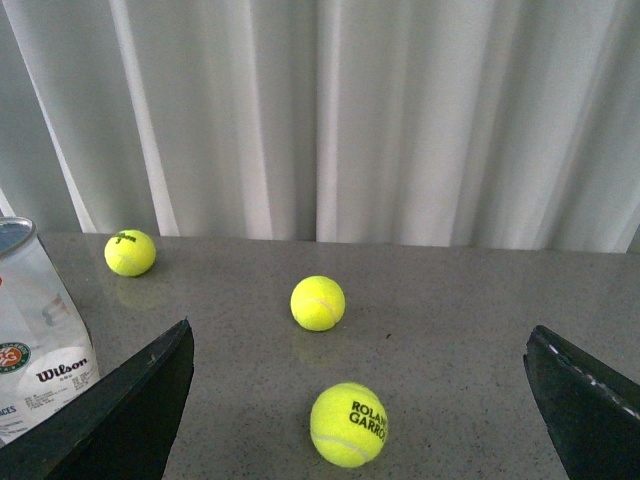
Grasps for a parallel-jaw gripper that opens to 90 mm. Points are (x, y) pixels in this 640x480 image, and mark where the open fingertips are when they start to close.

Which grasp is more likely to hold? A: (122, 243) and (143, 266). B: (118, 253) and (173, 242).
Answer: A

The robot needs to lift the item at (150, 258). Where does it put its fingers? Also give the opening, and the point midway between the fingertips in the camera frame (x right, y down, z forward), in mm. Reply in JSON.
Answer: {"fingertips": [[98, 257], [161, 251]], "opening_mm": 89, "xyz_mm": [-284, 15, 592]}

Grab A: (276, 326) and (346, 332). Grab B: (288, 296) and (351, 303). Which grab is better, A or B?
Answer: B

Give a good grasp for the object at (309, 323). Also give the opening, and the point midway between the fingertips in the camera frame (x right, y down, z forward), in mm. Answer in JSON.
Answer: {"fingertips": [[287, 318], [350, 295]], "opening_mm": 90, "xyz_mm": [0, 76, 492]}

